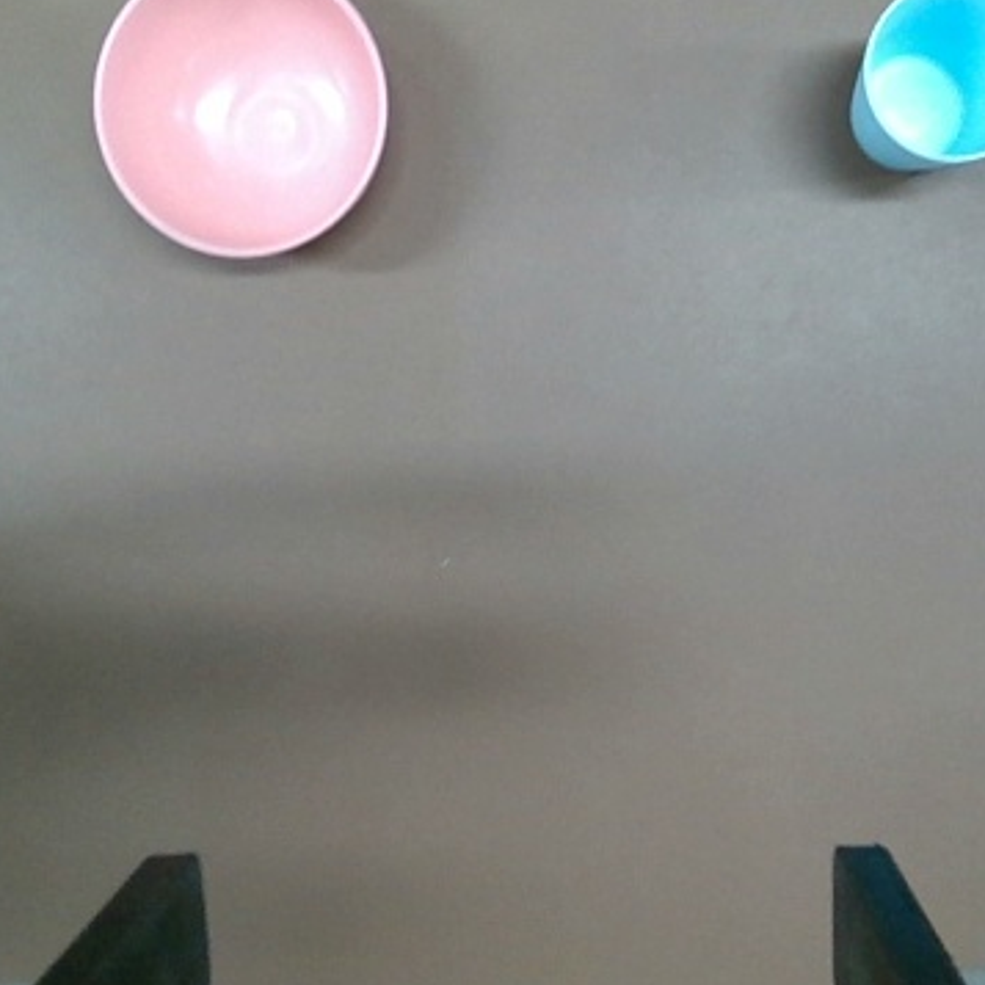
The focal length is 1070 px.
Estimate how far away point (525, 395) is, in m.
0.54
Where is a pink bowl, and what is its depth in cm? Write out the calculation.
Pixel: (241, 75)
Edge pixels: (95, 103), (384, 103)
Size in the image = 384 - 95 = 289 px
Real size ≈ 13.1 cm
Depth = focal length * real size / size in the image = 1070 * 13.1 / 289 = 48.5 cm
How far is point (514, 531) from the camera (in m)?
0.54
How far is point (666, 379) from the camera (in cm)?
53.2
